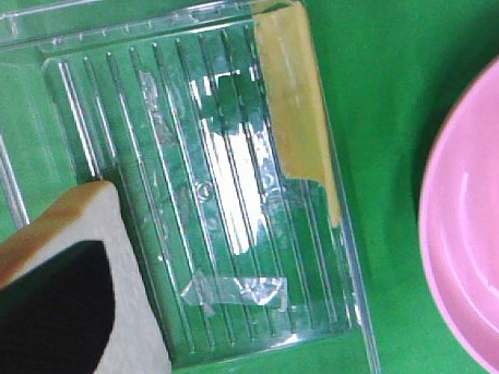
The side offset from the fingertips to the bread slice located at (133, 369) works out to 9 centimetres to the left.
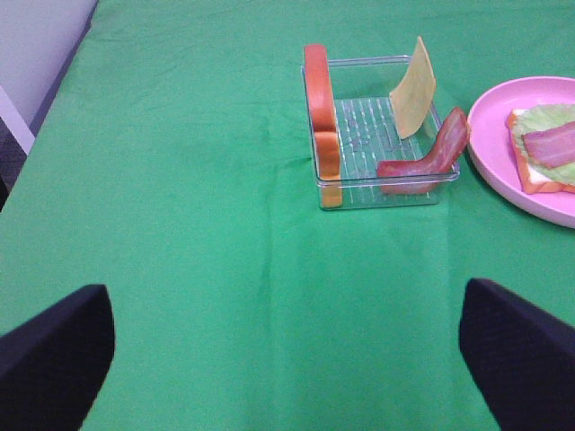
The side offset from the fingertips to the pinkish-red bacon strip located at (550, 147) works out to 27 centimetres to the right.
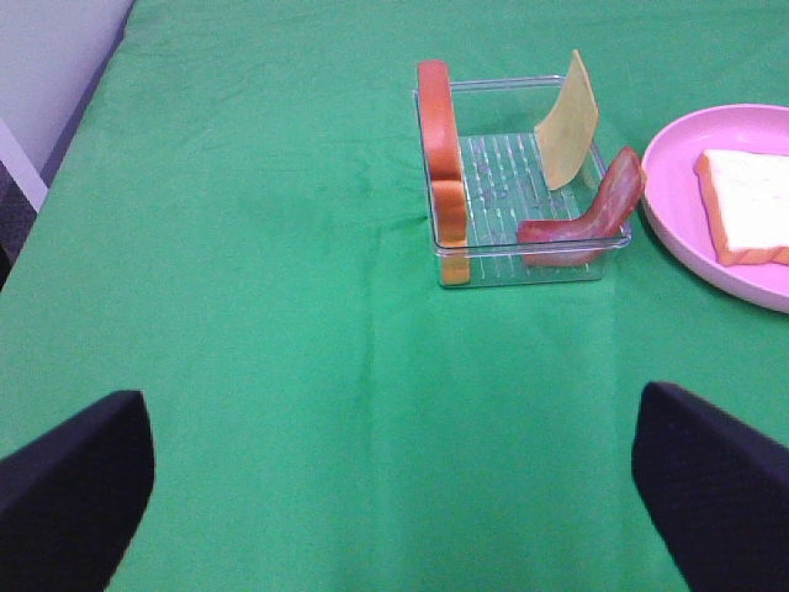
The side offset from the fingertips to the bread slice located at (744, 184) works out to 27 centimetres to the right.
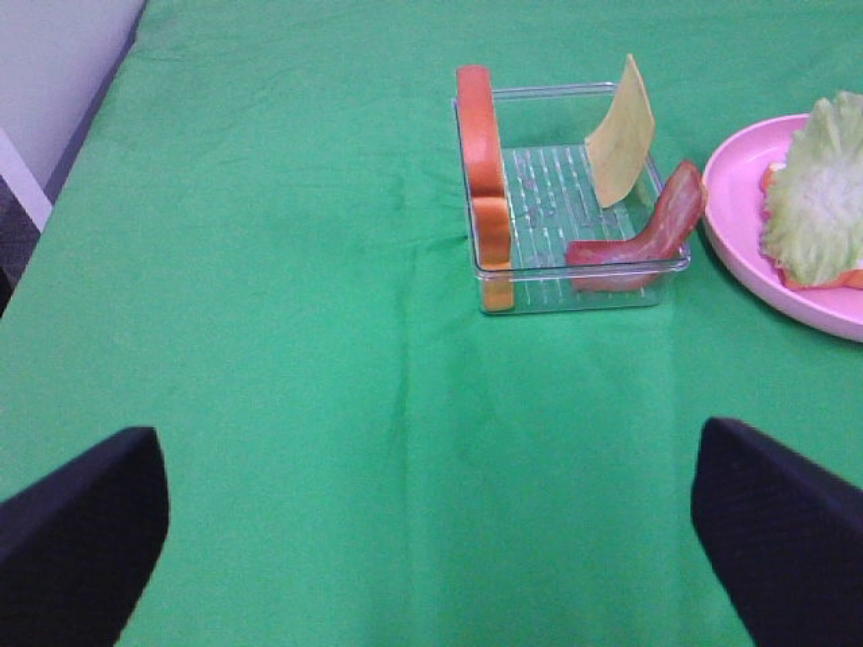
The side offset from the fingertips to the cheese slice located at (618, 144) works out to 15 centimetres to the right.
